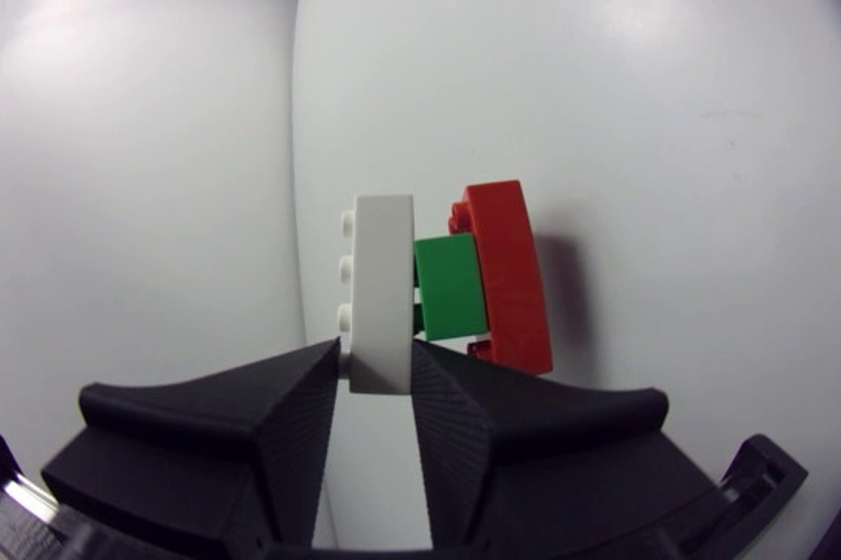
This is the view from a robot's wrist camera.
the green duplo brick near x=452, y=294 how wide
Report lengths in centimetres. 2.1
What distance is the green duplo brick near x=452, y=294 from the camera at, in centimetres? 11.7
